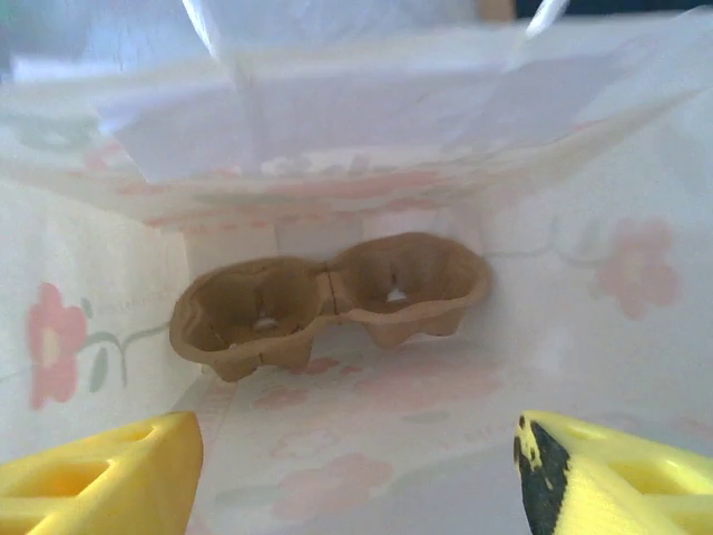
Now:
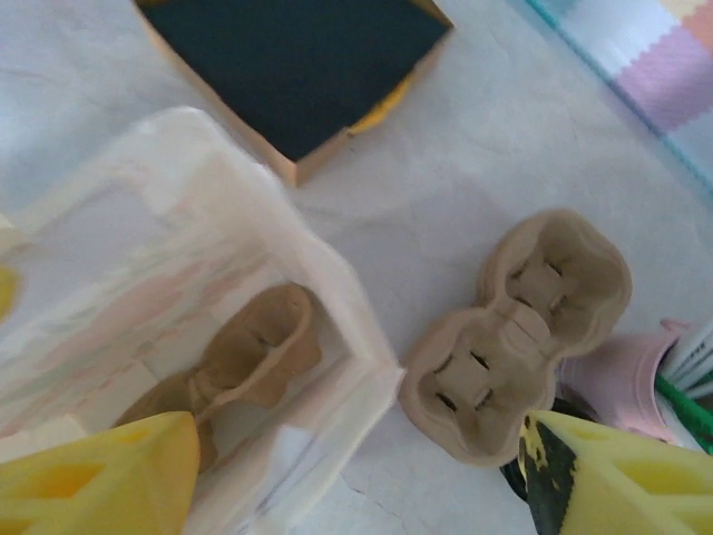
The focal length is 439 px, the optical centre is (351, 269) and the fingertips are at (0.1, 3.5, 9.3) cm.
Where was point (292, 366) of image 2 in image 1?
[425, 323]
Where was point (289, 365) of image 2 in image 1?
[425, 320]
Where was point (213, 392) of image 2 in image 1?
[346, 302]
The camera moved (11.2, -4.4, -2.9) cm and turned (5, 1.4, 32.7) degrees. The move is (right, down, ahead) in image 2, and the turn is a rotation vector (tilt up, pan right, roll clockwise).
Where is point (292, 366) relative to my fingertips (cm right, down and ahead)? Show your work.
Same point in image 1: (425, 323)
Lens distortion: small
Without the rotation = (425, 323) rotated by (-5, -1.4, -32.7) degrees = (443, 314)
Parallax in x = 443 - 292 = 151 px
Pixels from centre = 443 - 351 = 92 px
Depth = (focal length * move right - pixels from centre * move ahead) / parallax = (439 * 11.2 - 92 * (-2.9)) / 151 = (4916.8 - (-266.8)) / 151 = 5183.6 / 151 = 34.3 cm
Right of the camera = (x - centre x) * depth / focal length = (292 - 351) * 34.3 / 439 = -4.6 cm
Down from the camera = (y - centre y) * depth / focal length = (366 - 269) * 34.3 / 439 = 7.6 cm
From the fingertips = (right, down, depth) - fingertips = (-4.6, 7.6, 34.3) - (0.1, 3.5, 9.3) = (-4.7, 4.1, 25.0) cm
Between the fingers? no
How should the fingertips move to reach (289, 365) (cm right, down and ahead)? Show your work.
Same point in image 1: (425, 320)
Lens distortion: small
Without the rotation = (425, 320) rotated by (-5, -1.4, -32.7) degrees = (442, 311)
Parallax in x = 442 - 289 = 153 px
Pixels from centre = 442 - 351 = 91 px
Depth = (focal length * move right - pixels from centre * move ahead) / parallax = (439 * 11.2 - 91 * (-2.9)) / 153 = (4916.8 - (-263.9)) / 153 = 5180.7 / 153 = 33.9 cm
Right of the camera = (x - centre x) * depth / focal length = (289 - 351) * 33.9 / 439 = -4.8 cm
Down from the camera = (y - centre y) * depth / focal length = (365 - 269) * 33.9 / 439 = 7.4 cm
From the fingertips = (right, down, depth) - fingertips = (-4.8, 7.4, 33.9) - (0.1, 3.5, 9.3) = (-4.9, 3.9, 24.6) cm
Between the fingers? no
